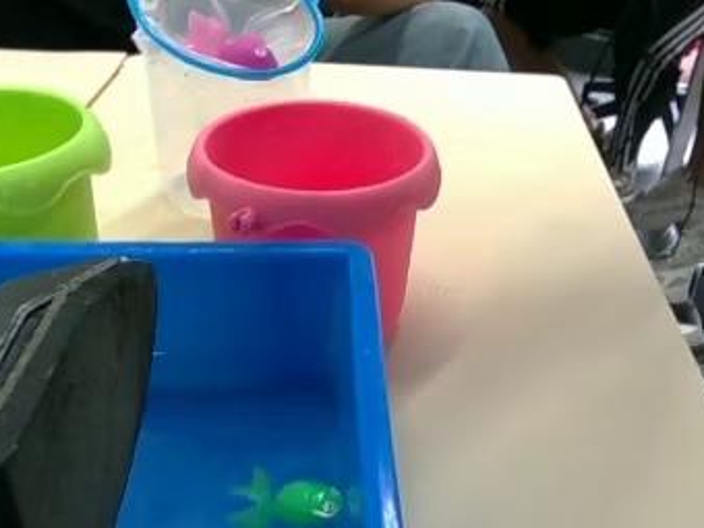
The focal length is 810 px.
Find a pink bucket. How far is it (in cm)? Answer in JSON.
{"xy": [292, 168], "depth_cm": 38.7}
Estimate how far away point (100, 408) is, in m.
0.076
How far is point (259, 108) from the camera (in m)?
0.370
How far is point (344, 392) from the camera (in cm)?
27.6
